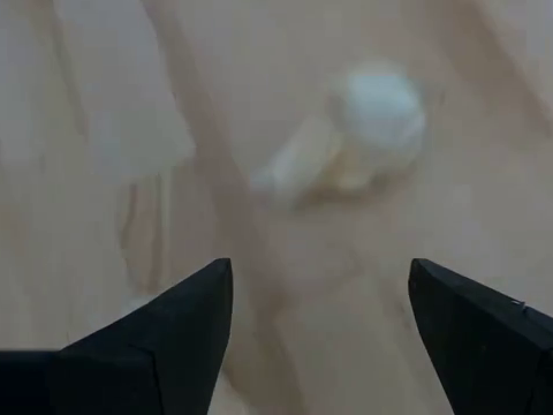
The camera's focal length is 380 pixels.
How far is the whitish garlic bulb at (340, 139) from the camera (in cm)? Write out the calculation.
True span ~ 4.1 cm
Edge pixels: (311, 115), (382, 175)
Span in pixels = sqrt((382 - 311)**2 + (175 - 115)**2) = 93 px
Distance = focal length * true span / span in pixels = 380 * 4.1 / 93 = 16.8 cm
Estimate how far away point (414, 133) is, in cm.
15.3
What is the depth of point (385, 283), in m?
0.141
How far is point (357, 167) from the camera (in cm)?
15.4
